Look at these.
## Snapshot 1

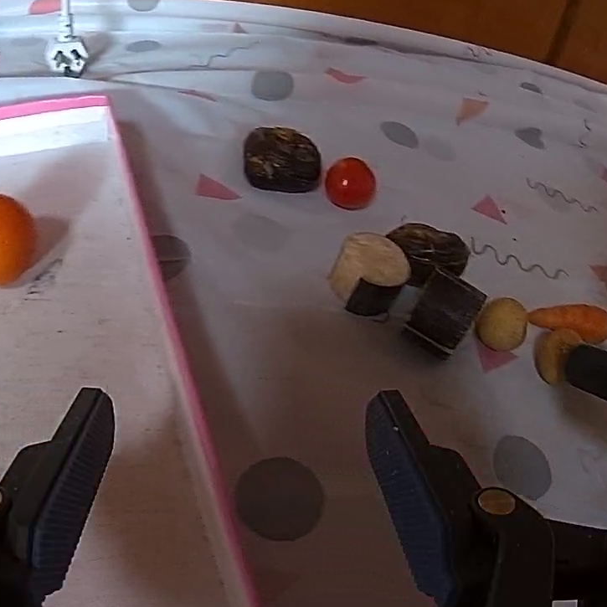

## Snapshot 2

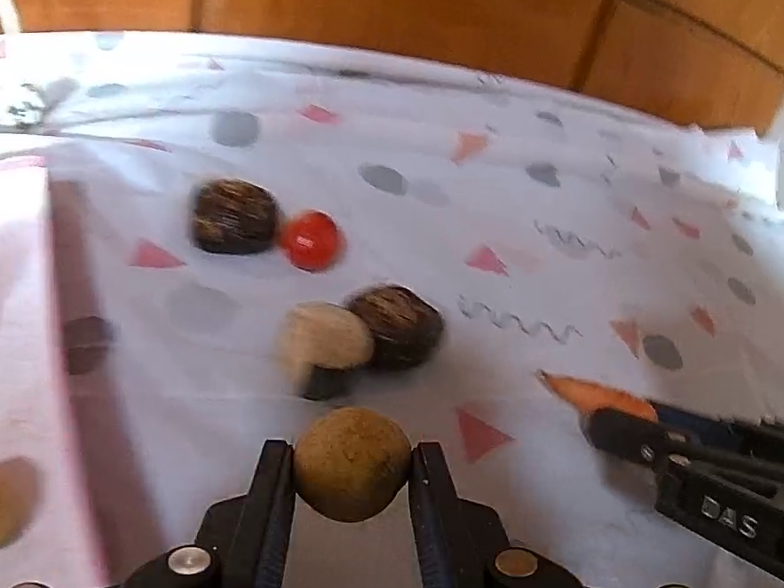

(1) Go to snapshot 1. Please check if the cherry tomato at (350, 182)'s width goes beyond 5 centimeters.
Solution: No
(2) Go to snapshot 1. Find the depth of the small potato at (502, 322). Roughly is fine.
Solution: From the lens, the small potato at (502, 322) is about 21 centimeters away.
